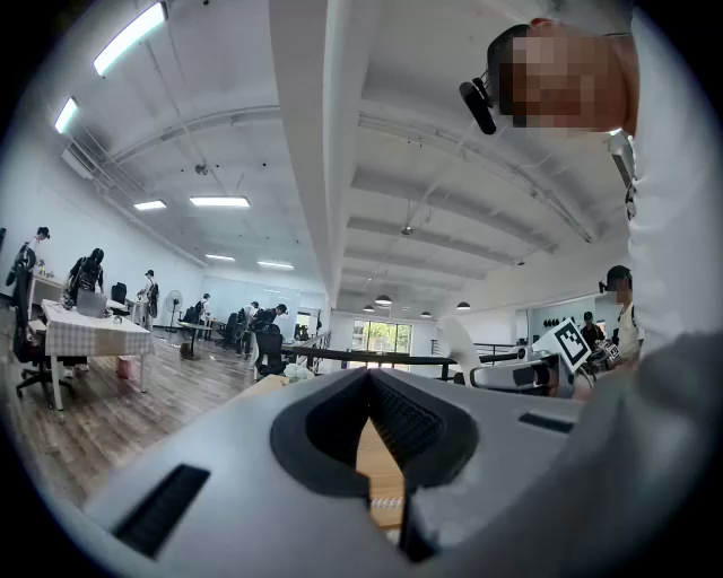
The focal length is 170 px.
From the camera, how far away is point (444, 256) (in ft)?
16.424

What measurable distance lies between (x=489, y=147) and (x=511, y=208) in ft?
5.802

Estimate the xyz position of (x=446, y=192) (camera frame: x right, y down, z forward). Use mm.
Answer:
(1485, -1665, 2669)

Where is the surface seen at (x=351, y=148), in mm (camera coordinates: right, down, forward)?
(-163, -1827, 1917)

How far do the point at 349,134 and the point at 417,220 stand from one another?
93.17 inches

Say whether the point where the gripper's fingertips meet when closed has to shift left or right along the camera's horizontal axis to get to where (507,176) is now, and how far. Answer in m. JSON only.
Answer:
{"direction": "right", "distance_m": 2.010}

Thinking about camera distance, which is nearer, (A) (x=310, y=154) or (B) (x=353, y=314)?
(A) (x=310, y=154)

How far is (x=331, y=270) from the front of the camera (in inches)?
114.45

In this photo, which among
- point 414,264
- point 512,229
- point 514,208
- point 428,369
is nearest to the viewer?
point 514,208

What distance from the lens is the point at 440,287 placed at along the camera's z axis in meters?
5.891

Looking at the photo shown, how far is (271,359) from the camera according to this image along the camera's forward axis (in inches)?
88.78

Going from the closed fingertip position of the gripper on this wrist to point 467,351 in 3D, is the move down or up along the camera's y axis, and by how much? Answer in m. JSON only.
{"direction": "down", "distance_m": 0.034}

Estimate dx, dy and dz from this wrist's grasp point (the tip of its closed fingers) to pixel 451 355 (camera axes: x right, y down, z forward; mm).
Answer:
(107, 40, 91)

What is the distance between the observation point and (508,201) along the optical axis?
2.445m

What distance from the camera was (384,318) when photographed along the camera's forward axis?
573.3 centimetres

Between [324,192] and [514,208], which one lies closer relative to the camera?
[324,192]

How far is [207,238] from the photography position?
461.8 centimetres

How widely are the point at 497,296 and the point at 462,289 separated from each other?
138.4cm

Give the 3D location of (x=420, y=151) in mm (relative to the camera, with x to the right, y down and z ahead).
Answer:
(811, -1910, 2009)

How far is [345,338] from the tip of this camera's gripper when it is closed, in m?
5.727

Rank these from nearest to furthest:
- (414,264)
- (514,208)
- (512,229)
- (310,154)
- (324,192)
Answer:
1. (310,154)
2. (324,192)
3. (514,208)
4. (512,229)
5. (414,264)

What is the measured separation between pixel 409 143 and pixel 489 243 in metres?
3.627

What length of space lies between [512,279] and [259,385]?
21.599ft

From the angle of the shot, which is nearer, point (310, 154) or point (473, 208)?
point (310, 154)

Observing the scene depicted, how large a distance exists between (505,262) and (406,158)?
461.1cm

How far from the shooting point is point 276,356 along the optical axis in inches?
90.28

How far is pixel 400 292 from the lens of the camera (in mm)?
6003
